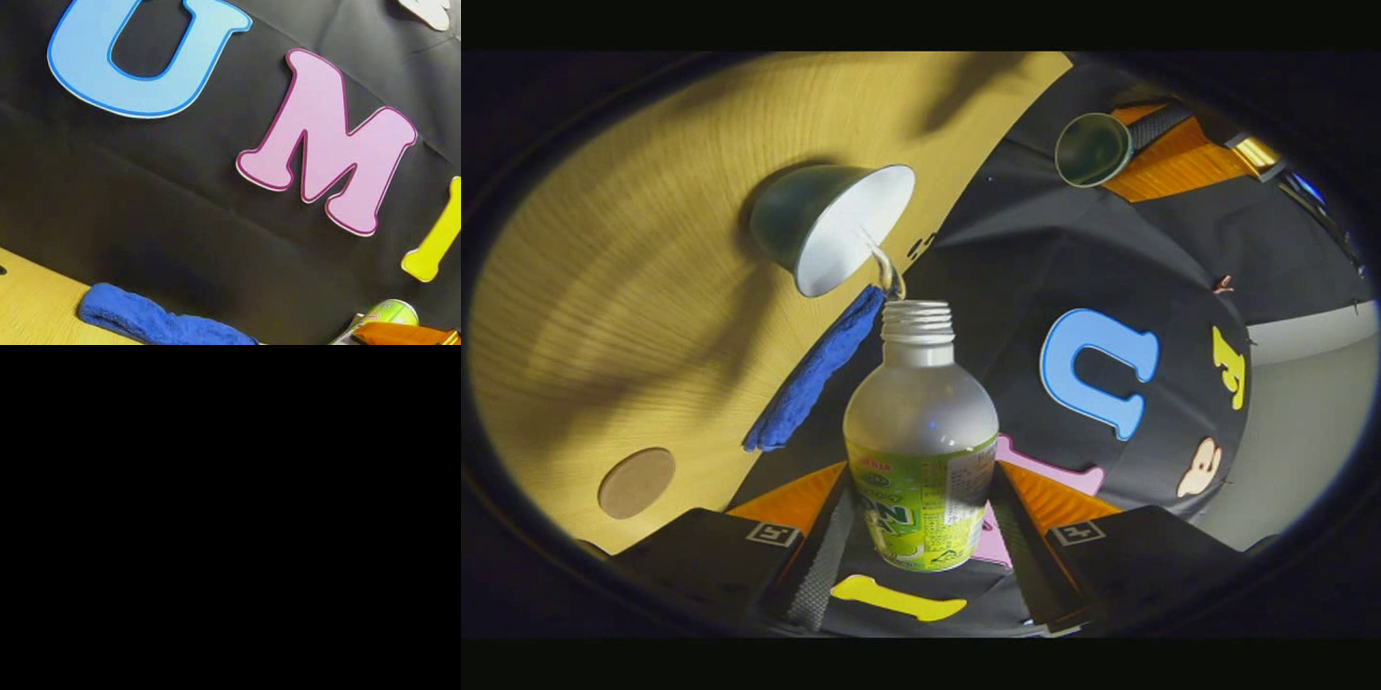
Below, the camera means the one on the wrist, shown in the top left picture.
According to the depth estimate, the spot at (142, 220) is sixty-four centimetres from the camera.
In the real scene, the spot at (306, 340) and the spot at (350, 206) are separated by thirty-eight centimetres, point to point.
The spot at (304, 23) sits seventy-three centimetres from the camera.
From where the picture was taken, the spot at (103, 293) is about fifty-six centimetres away.
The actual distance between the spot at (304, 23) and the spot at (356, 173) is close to forty centimetres.
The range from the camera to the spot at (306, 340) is seventy-five centimetres.
